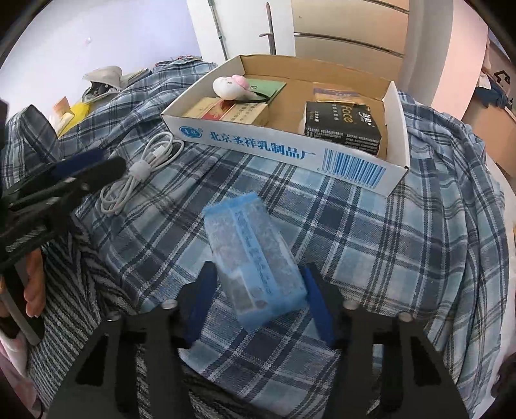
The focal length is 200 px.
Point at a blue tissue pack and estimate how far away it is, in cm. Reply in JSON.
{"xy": [260, 278], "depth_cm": 9.8}
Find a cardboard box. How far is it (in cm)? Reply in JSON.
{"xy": [276, 141], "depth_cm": 15.0}
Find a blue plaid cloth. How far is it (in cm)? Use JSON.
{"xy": [425, 250], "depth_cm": 11.7}
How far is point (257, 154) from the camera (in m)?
0.178
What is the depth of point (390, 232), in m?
0.130
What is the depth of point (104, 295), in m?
0.106
